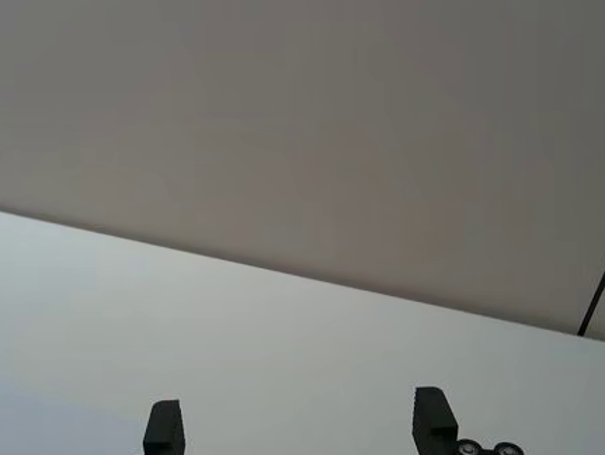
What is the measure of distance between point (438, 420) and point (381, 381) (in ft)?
0.74

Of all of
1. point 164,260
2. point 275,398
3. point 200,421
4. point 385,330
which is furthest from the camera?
point 164,260

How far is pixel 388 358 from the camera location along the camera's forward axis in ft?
1.30

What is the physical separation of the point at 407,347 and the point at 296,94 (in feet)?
0.67

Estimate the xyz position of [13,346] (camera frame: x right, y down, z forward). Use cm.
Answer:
(-20.6, 8.4, 37.9)

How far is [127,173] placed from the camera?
0.49 m

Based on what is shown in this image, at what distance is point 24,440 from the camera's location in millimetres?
310

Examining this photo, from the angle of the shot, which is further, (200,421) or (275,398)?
(275,398)

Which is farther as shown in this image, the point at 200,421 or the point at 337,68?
the point at 337,68

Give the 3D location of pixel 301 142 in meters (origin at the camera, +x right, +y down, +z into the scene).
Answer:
(-0.001, -0.064, 0.429)

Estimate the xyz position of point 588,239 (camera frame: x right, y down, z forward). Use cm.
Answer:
(20.4, 0.9, 40.0)

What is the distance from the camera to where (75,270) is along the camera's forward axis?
18.34 inches

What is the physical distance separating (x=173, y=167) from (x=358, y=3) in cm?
20.3

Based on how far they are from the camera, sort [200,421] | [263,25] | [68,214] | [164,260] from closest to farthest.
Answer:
[200,421], [263,25], [164,260], [68,214]

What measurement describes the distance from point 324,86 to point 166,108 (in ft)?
0.44

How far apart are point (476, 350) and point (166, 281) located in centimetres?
25.4

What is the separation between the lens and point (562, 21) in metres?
0.34

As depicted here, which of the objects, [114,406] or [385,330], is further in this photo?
[385,330]

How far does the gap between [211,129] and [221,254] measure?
119mm

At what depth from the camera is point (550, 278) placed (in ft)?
1.40

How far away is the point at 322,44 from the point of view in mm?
387

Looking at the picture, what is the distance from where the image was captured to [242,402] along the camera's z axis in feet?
1.15

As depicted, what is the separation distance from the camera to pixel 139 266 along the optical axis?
47.7cm
